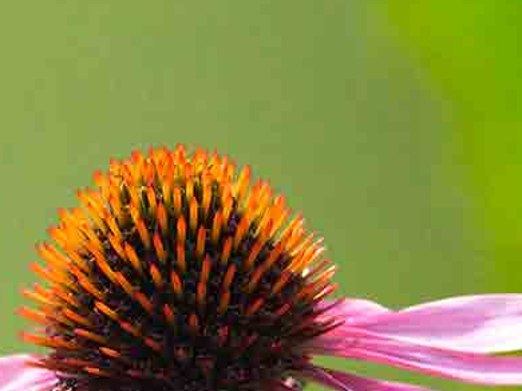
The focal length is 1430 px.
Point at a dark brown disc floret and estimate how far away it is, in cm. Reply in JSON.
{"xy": [177, 285], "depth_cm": 14.1}
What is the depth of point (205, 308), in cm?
14.2
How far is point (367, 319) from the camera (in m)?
0.162
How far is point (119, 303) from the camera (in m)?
0.144
